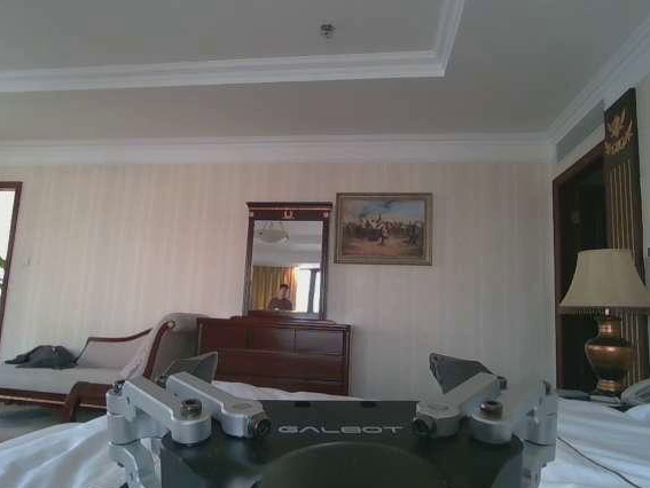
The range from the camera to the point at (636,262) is 2376 millimetres.
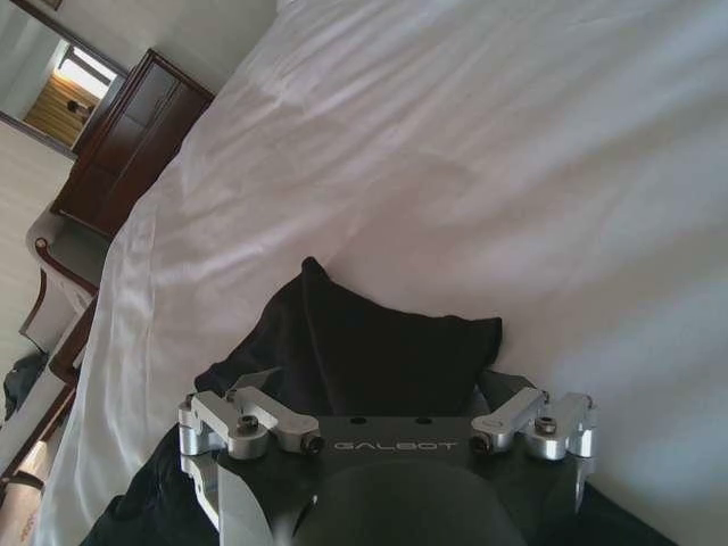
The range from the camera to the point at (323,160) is 485 millimetres.
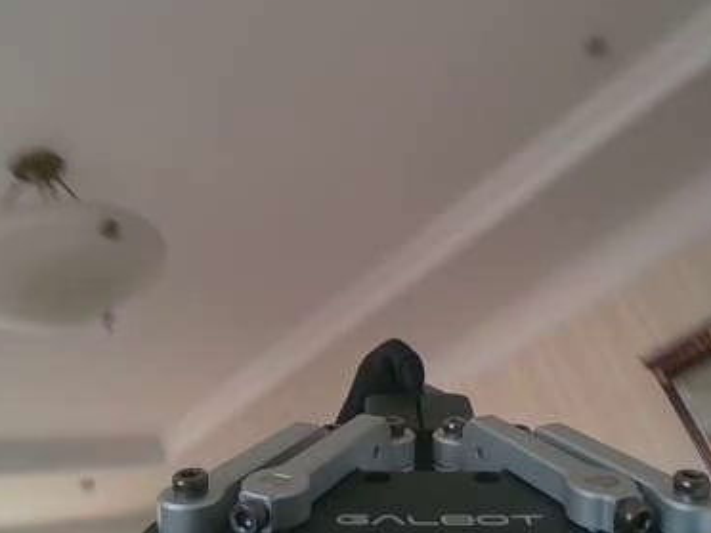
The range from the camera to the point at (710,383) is 3006 millimetres.
